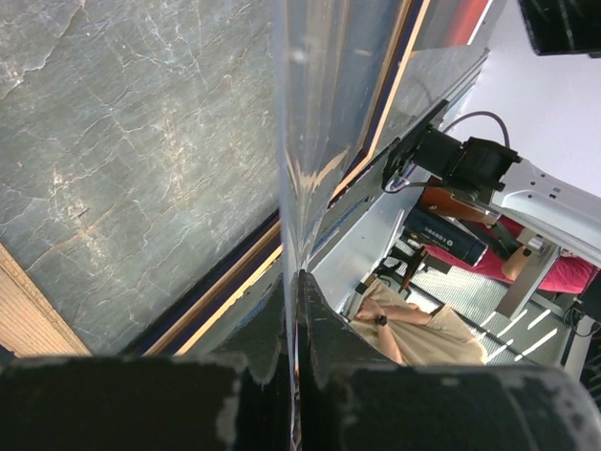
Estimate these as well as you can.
Pixel column 114, row 292 has a depth from the camera of 23 cm.
The real-world distance between pixel column 355, row 229 and pixel column 291, row 318 is approximately 56 cm.
The estimated depth of pixel column 245, row 17 from the camera is 20 cm.
The distance from the camera to pixel column 355, row 229 is 65 cm.
The depth at pixel column 233, row 196 is 29 cm.
